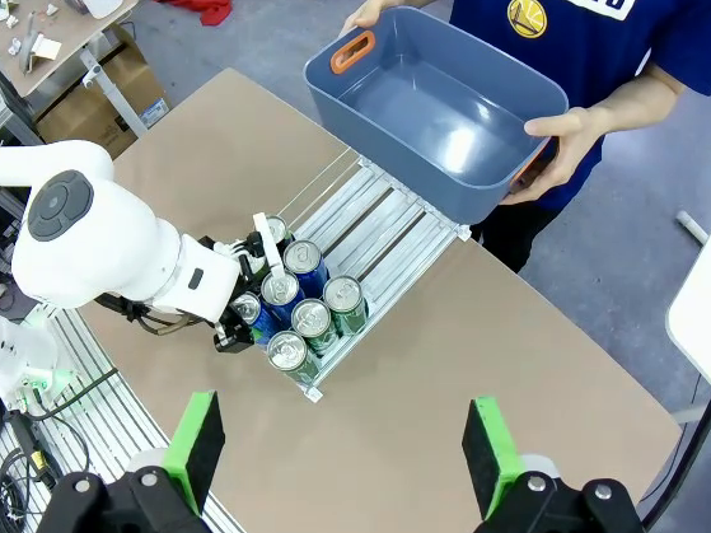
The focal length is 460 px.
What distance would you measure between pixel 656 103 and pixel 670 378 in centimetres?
137.6

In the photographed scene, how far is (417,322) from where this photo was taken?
2.358 feet

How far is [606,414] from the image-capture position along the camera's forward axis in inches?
24.96

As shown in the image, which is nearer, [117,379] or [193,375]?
[193,375]

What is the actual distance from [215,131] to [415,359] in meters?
0.610

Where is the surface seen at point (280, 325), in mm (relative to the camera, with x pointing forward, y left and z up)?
(656, 107, -84)

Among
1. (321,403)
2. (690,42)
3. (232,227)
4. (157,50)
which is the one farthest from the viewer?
(157,50)

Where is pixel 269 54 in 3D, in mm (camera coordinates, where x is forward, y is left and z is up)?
(2181, 433, 1093)

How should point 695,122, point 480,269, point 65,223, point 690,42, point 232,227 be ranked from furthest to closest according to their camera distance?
point 695,122 > point 232,227 > point 480,269 > point 690,42 > point 65,223

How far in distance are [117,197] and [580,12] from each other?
1.921ft

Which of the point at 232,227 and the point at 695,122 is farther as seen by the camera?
the point at 695,122

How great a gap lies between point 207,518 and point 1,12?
7.964ft

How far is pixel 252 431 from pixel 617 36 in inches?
30.67

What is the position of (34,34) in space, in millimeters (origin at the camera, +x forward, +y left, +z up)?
(1239, 1157, 863)

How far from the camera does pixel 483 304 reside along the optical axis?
72.0 cm

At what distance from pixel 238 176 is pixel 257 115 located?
0.503 feet

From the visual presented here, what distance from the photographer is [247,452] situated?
2.177 feet

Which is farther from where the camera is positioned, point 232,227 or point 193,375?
point 232,227

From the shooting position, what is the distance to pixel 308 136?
34.63 inches

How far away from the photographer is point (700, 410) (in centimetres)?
82.8

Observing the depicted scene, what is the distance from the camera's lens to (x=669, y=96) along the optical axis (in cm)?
52.3

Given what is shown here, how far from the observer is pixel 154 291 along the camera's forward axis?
1.365 feet

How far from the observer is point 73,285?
1.142ft
